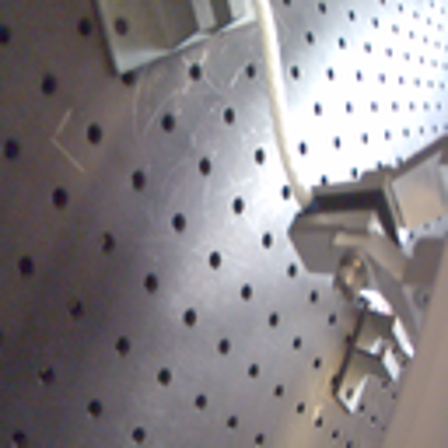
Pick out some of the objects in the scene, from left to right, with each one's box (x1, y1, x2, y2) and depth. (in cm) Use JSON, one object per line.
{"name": "metal bracket", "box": [98, 0, 256, 74], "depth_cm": 14.8}
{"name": "metal bracket", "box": [336, 308, 413, 413], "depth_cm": 26.1}

